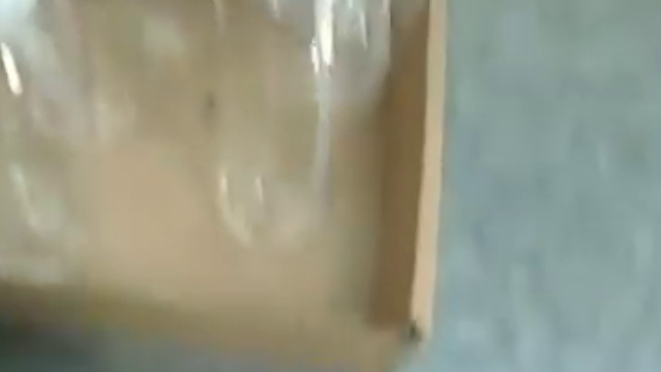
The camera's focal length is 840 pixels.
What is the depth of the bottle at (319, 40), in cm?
31.3
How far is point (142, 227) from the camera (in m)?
0.272
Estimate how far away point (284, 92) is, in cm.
30.2
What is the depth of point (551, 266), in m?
0.284
